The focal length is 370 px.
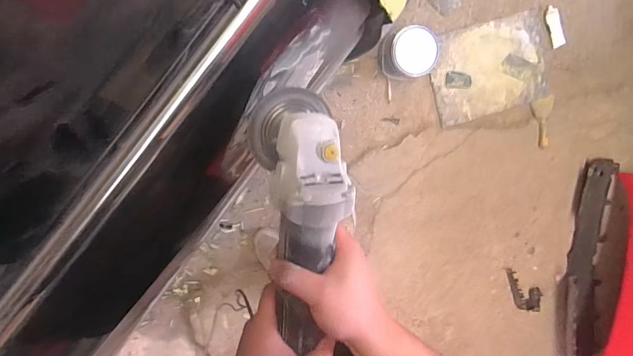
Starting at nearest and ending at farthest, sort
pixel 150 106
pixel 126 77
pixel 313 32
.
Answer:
pixel 126 77 < pixel 150 106 < pixel 313 32

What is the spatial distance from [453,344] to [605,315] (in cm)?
65.6

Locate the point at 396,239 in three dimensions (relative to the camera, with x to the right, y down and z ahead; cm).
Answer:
(30.9, 23.4, 141.0)

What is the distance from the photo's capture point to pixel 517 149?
141.1 centimetres

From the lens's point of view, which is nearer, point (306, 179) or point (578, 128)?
point (306, 179)

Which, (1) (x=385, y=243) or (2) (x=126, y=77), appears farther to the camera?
(1) (x=385, y=243)

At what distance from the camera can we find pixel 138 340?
4.879 feet

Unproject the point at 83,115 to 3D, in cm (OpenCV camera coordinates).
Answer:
(-15.1, -4.1, 24.9)

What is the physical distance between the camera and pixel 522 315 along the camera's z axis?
5.113 feet

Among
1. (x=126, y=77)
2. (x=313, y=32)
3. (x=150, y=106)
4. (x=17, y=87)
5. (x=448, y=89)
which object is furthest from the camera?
(x=448, y=89)

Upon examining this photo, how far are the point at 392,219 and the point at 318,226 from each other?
1.11m

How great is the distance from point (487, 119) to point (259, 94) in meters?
1.27

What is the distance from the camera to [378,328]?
1.141 ft

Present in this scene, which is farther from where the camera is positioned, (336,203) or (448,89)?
(448,89)

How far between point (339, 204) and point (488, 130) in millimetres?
1277

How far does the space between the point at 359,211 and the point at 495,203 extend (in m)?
0.55

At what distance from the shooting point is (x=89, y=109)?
0.25 meters

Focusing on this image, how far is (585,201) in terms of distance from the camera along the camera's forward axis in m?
1.44

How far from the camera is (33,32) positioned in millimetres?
189

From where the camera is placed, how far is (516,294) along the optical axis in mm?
1532

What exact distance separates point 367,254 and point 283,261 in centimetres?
109.2

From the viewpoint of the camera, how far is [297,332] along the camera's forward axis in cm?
37.6

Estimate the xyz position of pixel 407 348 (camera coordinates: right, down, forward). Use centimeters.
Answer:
(8.7, 16.2, 35.3)
